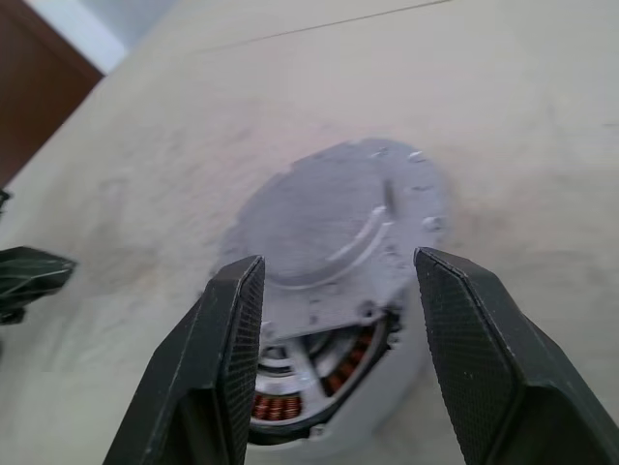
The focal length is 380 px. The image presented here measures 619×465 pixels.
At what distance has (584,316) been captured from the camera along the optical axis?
11.2 centimetres

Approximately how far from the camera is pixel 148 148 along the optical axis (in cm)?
36.9

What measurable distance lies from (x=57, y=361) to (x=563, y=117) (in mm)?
322

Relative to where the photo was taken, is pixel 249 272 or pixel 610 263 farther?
pixel 610 263

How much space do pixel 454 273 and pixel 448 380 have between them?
2.2 centimetres

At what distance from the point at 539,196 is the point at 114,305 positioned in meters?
0.254

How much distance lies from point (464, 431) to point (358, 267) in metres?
0.060

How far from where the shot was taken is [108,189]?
0.370 meters

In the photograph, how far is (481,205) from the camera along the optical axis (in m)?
0.145

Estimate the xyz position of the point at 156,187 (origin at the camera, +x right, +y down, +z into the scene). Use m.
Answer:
(-0.124, -0.037, 0.318)

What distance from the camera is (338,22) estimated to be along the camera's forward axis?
29.3 cm

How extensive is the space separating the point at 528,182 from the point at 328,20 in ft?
0.751

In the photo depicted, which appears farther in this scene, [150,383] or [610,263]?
[610,263]

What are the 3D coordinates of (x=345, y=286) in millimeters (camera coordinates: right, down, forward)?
(13, 18, 123)

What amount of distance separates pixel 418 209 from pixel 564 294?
0.052 meters

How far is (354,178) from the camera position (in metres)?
0.142

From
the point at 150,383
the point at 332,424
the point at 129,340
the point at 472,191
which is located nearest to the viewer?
the point at 150,383

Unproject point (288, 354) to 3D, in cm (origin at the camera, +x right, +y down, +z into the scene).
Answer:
(-0.5, 4.0, 12.6)

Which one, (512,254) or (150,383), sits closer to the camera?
(150,383)

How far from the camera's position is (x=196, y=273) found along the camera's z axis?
226mm

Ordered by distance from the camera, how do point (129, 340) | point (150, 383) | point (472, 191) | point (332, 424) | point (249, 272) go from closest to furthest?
1. point (150, 383)
2. point (249, 272)
3. point (332, 424)
4. point (472, 191)
5. point (129, 340)

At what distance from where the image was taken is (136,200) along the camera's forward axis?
32.5 cm

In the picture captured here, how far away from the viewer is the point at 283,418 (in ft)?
0.394
